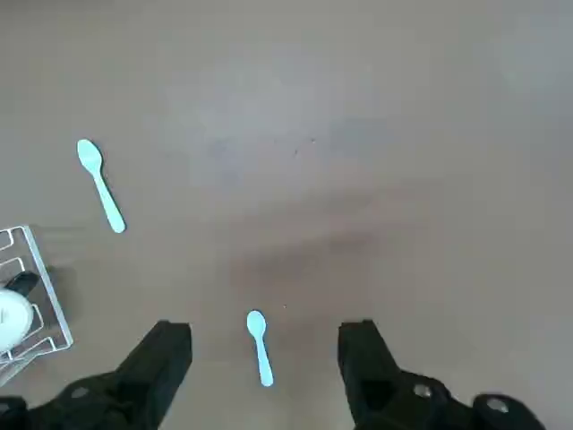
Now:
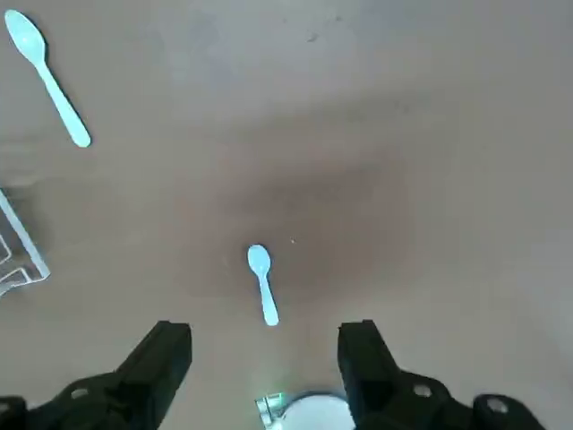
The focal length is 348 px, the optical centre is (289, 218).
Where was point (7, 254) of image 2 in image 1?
[40, 325]
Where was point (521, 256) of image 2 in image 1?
[475, 315]
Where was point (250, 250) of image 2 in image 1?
[248, 315]
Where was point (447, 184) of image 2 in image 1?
[405, 256]
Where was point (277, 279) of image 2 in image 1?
[272, 342]
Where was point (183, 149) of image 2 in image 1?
[197, 233]
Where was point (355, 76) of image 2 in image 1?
[327, 178]
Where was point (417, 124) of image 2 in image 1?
[376, 211]
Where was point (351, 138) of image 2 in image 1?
[327, 222]
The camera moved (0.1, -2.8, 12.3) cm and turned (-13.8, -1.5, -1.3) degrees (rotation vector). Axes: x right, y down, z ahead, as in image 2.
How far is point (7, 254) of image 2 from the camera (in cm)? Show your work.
In image 1: (40, 325)
Lens distortion: small
With the camera's turn undone = (40, 325) rotated by (13.8, 1.5, 1.3) degrees = (62, 232)
Disparity in x = 62 - 7 = 55 px
Pixels from centre = 62 - 289 = -227 px
Depth = (focal length * move right - pixels from centre * move ahead) / disparity = (348 * 0.1 - (-227) * 12.3) / 55 = (34.8 - (-2792.1)) / 55 = 2826.9 / 55 = 51.4 cm
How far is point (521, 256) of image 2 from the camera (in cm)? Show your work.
In image 1: (475, 315)
Lens distortion: small
With the camera's turn undone = (475, 315) rotated by (13.8, 1.5, 1.3) degrees = (478, 234)
Disparity in x = 478 - 521 = -43 px
Pixels from centre = 478 - 289 = 189 px
Depth = (focal length * move right - pixels from centre * move ahead) / disparity = (348 * 0.1 - 189 * 12.3) / (-43) = (34.8 - 2324.7) / (-43) = -2289.9 / (-43) = 53.3 cm
